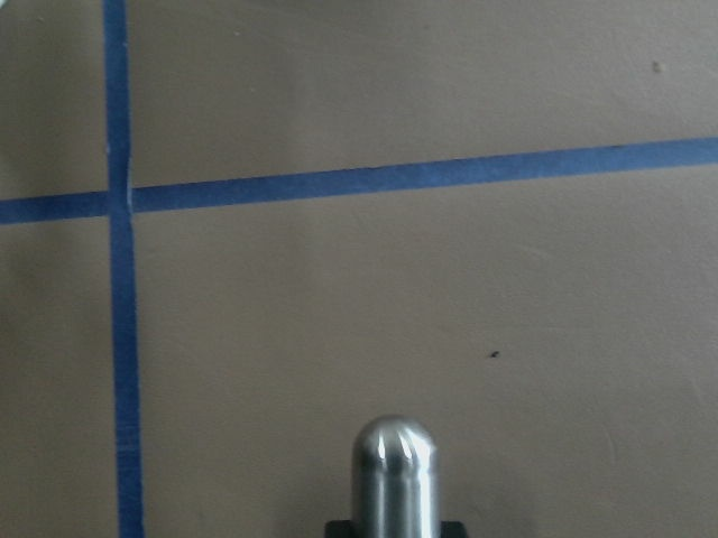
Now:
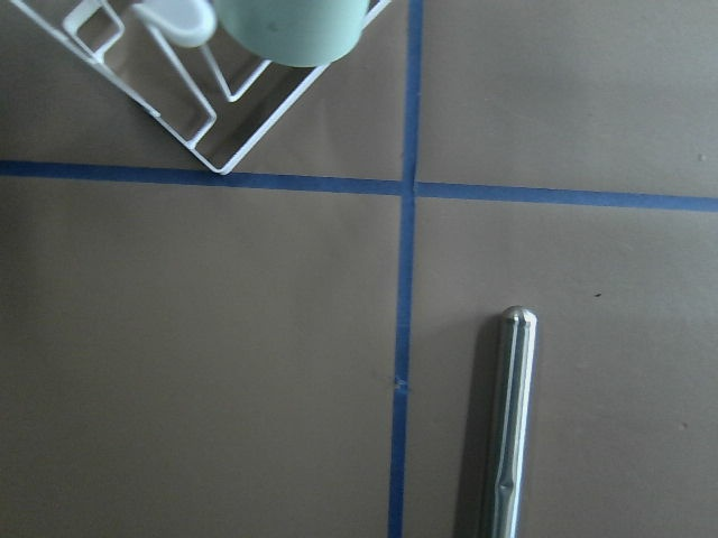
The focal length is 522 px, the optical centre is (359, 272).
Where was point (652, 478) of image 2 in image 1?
out of view
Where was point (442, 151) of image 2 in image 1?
[172, 131]
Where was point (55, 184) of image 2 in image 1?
out of view
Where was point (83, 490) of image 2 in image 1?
out of view
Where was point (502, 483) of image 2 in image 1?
out of view
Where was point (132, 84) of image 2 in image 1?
out of view
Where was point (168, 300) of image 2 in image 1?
out of view
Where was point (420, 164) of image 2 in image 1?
[136, 157]
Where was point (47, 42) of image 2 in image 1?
out of view
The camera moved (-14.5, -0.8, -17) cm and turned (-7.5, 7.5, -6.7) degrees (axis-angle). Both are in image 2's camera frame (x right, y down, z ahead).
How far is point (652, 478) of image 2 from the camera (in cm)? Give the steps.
Match in image 1: out of view, so can't triangulate
Estimated depth: about 36.9 cm
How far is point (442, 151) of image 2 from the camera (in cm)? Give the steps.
Match in image 1: (172, 131)
Lens distortion: small
With the camera's turn undone = (172, 131) rotated by (7.5, -7.5, 6.7) degrees = (103, 16)
Disparity in x = 103 - 442 = -339 px
Pixels from centre = 103 - 359 = -256 px
Depth = (focal length * move right - pixels from centre * move ahead) / disparity = (522 * (-14.5) - (-256) * (-17)) / (-339) = (-7569 - 4352) / (-339) = -11921 / (-339) = 35.2 cm
